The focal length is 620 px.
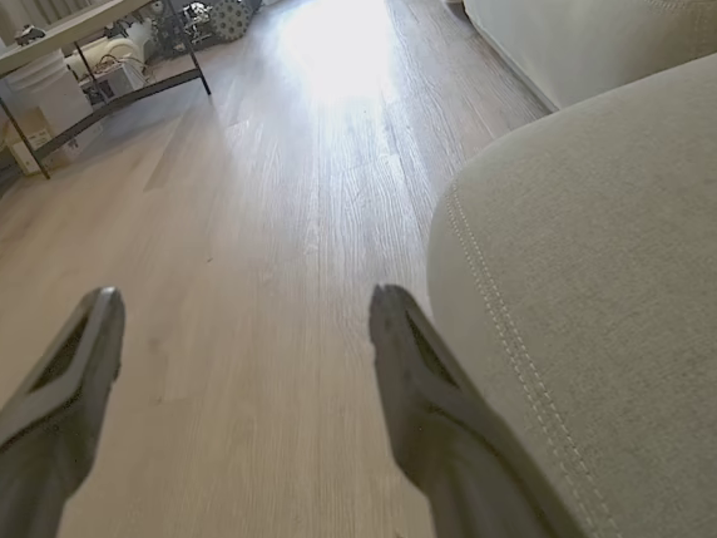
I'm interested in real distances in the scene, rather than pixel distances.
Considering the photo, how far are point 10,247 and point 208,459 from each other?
131.5 cm

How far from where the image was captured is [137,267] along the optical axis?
1344mm

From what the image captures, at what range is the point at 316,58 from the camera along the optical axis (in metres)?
2.217

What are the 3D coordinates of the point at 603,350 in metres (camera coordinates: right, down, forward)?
(0.108, 0.036, 0.311)

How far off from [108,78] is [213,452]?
2363 mm

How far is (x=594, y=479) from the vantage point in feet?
0.883

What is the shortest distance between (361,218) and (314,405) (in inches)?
17.75

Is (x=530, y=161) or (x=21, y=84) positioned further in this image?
(x=21, y=84)

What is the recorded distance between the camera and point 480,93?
4.813ft

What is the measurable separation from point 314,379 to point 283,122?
108.0cm

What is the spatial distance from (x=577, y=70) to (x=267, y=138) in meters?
1.015

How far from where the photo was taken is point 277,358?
942 mm

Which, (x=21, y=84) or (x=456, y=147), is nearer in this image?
(x=456, y=147)

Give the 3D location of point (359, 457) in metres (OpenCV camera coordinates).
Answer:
(-0.003, 0.216, 0.757)

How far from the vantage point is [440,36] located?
6.207ft

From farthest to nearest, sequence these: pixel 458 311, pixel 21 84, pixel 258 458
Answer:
pixel 21 84, pixel 258 458, pixel 458 311

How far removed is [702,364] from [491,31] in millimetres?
1209

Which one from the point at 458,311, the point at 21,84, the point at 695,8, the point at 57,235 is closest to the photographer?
the point at 458,311

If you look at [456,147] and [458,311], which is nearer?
[458,311]

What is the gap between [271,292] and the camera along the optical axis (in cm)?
109.3

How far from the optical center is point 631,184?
1.274ft

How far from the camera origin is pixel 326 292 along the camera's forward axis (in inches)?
40.91

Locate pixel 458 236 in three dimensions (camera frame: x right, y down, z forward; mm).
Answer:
(68, -24, 460)
